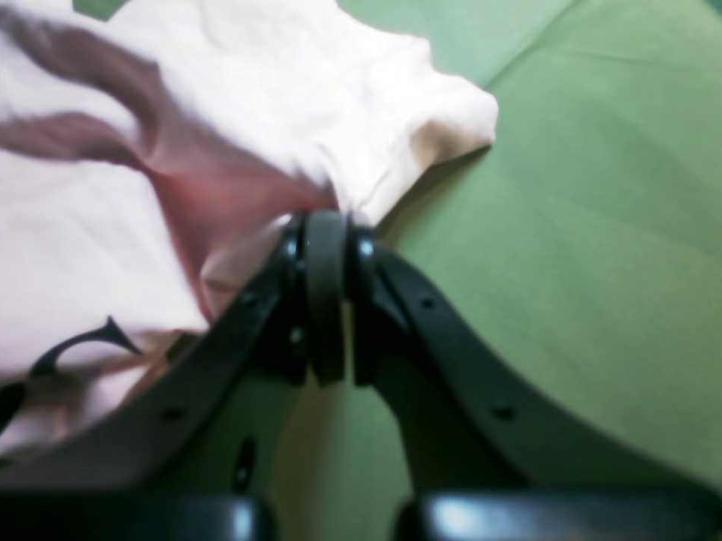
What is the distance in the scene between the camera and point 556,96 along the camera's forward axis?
0.949ft

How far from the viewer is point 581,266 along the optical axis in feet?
0.823

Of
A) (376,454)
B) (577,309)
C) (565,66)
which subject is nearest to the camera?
(376,454)

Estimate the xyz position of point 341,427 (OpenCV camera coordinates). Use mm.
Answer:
(-9, 74, 194)

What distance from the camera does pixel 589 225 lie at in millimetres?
262

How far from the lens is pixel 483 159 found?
0.849ft

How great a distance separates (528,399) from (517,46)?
1.001 feet

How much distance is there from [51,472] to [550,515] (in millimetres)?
55

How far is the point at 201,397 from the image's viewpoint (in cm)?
6.2

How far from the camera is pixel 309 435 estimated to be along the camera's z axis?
0.189 m

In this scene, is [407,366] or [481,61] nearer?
[407,366]

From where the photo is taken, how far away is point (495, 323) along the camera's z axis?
22.7 centimetres

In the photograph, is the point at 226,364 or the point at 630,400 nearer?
the point at 226,364

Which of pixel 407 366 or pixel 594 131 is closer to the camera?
pixel 407 366

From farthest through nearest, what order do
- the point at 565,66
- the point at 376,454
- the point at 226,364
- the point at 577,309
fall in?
1. the point at 565,66
2. the point at 577,309
3. the point at 376,454
4. the point at 226,364

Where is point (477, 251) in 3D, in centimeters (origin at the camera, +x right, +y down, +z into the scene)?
(6.6, -1.1, 23.8)

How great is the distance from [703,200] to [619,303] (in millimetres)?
114

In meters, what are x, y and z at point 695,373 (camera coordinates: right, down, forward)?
(0.194, 0.060, 0.246)

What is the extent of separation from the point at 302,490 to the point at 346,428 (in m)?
0.032

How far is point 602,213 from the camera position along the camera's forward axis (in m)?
0.267

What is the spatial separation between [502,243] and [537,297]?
0.117 ft

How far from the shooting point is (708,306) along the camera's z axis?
264 millimetres

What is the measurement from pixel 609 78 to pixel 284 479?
1.115 ft
